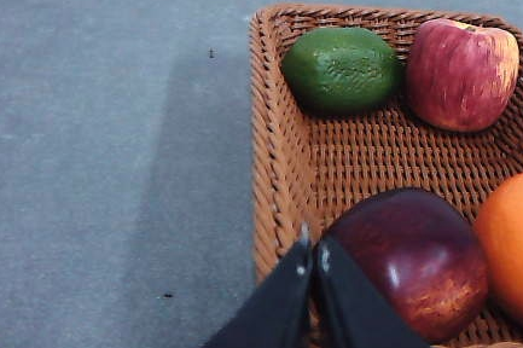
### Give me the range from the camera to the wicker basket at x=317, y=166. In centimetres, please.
32.8cm

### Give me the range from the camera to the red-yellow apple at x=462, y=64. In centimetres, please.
33.2cm

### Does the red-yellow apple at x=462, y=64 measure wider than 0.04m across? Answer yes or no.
yes

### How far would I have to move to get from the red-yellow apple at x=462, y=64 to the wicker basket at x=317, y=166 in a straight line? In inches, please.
4.2in

